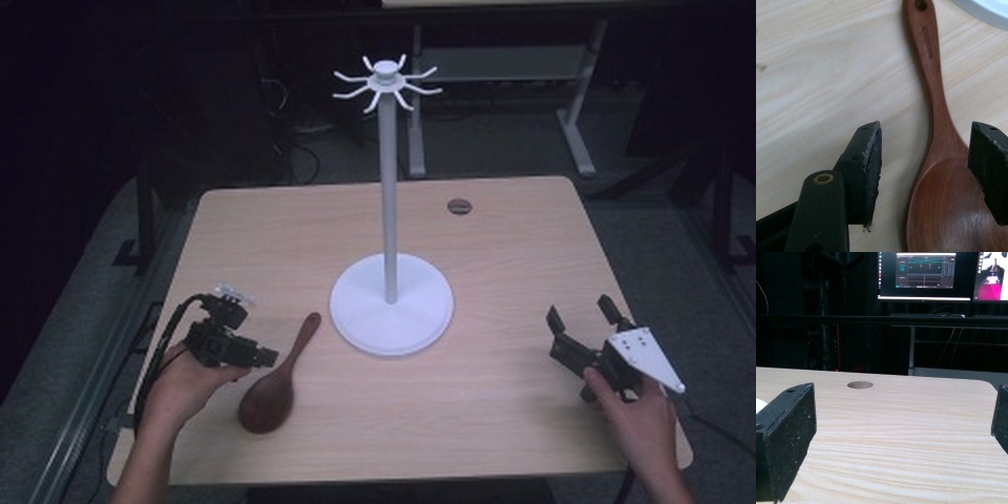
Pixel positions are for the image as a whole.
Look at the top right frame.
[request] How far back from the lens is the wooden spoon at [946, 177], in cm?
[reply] It's roughly 13.8 cm from the lens.
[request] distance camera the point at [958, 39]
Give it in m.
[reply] It's about 0.170 m away.
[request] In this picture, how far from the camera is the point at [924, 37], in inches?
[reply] It's about 6.2 in away.
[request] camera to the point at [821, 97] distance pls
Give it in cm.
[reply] Depth: 15.9 cm.
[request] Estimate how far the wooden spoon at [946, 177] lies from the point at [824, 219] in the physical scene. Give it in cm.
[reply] That's roughly 9.9 cm.
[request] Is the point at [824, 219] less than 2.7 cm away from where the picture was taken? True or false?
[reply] false
